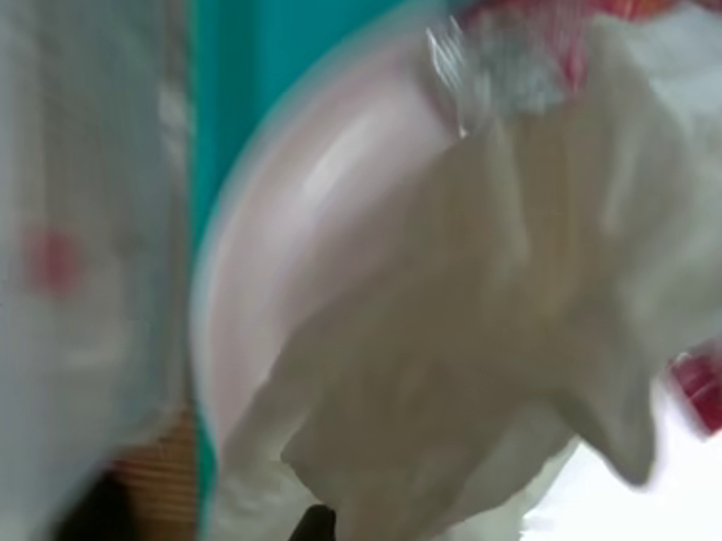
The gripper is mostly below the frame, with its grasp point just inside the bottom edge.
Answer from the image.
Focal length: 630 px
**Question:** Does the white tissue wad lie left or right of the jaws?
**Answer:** Right.

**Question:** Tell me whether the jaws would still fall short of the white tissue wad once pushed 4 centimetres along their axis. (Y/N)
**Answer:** Y.

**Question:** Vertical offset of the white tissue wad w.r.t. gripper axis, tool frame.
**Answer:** 2.9 centimetres up.

